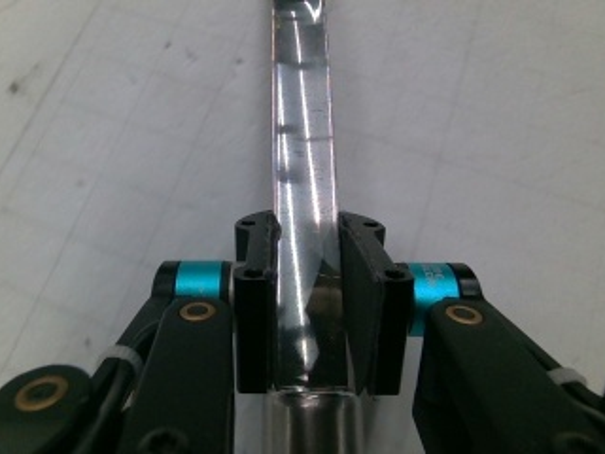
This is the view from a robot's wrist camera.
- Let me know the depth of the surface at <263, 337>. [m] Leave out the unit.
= 0.074
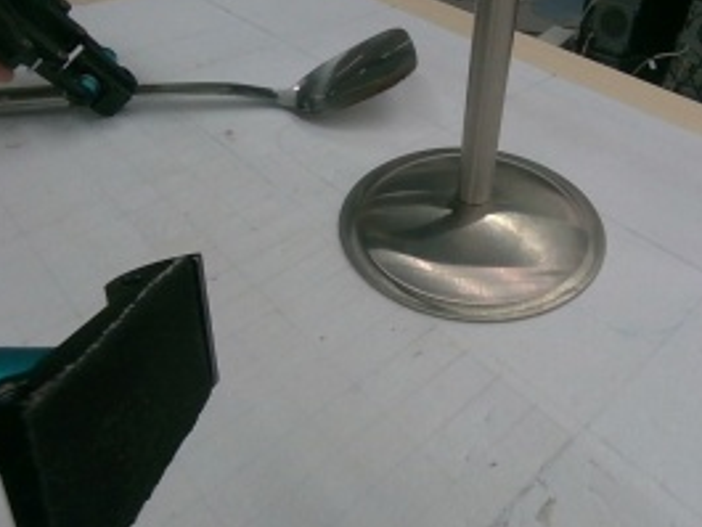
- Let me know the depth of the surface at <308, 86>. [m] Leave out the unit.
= 0.405
